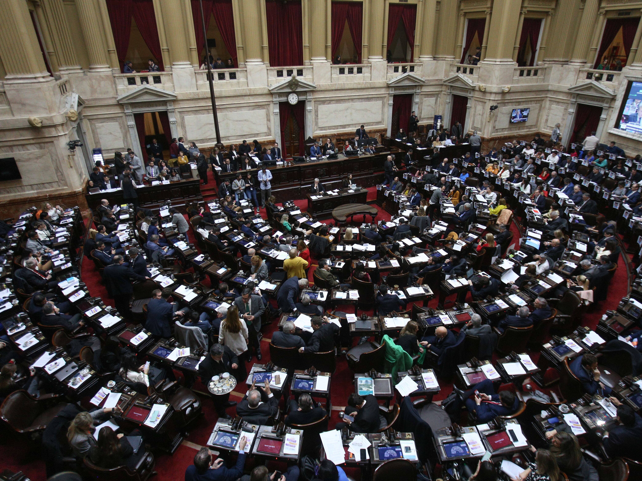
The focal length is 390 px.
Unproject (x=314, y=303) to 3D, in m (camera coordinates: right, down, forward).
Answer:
(-0.14, 1.43, 8.93)

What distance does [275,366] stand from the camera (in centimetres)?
703

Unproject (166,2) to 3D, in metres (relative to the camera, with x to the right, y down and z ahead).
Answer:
(-6.48, -10.06, 16.63)

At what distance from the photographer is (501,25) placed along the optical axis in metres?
18.7

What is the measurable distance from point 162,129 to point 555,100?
21763 mm

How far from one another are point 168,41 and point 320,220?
10808 millimetres

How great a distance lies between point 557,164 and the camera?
655 inches

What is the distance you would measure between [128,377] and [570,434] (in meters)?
6.77

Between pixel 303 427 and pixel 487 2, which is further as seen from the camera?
pixel 487 2

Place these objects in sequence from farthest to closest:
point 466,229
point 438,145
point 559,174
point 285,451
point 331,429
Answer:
point 438,145, point 559,174, point 466,229, point 331,429, point 285,451

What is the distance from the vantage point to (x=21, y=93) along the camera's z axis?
12667mm

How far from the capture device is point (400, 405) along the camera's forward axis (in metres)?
6.38

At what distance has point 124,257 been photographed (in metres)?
10.0

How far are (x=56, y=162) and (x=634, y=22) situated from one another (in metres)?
24.6

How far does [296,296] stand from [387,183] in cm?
987

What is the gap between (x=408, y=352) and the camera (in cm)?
722

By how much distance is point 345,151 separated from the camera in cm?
1872

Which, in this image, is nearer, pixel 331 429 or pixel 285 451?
pixel 285 451

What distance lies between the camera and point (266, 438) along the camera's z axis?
570 cm

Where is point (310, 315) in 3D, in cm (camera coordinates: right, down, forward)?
(-22, 158, 825)

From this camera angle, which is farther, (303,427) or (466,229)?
(466,229)

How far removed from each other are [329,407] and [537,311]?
4659 millimetres

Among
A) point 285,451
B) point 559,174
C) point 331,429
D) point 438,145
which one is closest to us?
point 285,451
